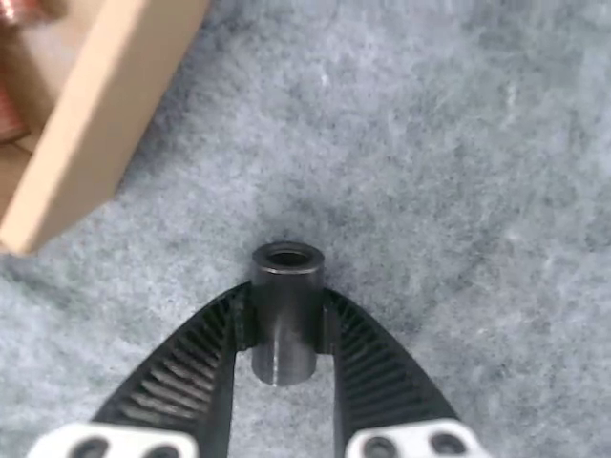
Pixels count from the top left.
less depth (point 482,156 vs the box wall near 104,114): box wall near 104,114
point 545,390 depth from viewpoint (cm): 13.0
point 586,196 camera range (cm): 11.6
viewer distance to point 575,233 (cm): 11.8
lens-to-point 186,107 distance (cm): 10.9
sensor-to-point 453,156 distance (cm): 11.3
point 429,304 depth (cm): 12.3
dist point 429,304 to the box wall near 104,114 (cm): 9.4
